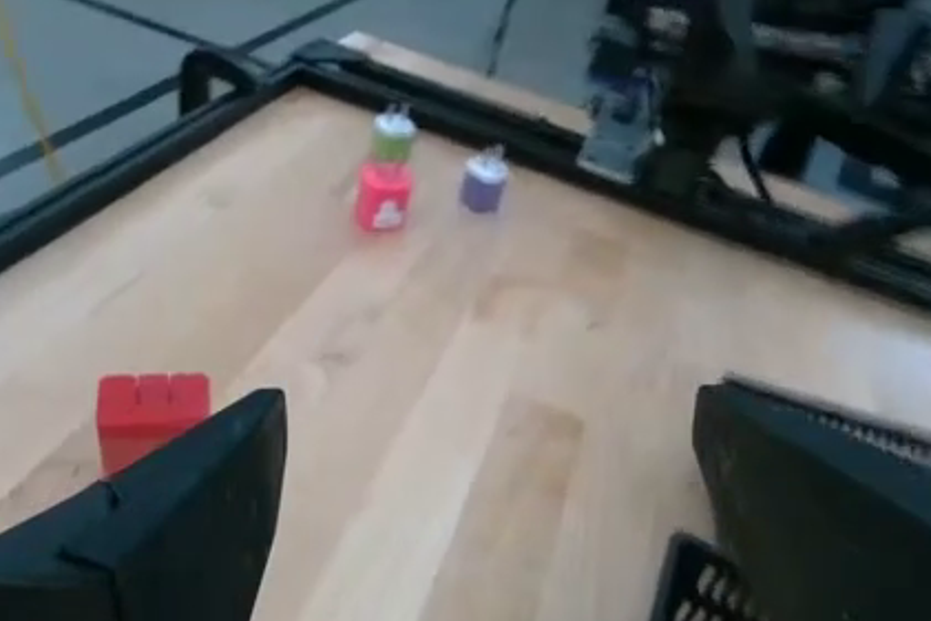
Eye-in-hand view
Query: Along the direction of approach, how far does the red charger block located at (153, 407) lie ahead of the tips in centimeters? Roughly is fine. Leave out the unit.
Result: 17
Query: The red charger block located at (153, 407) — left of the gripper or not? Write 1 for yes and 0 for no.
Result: 1
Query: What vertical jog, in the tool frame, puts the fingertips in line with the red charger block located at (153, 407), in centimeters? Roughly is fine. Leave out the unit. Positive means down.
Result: 10
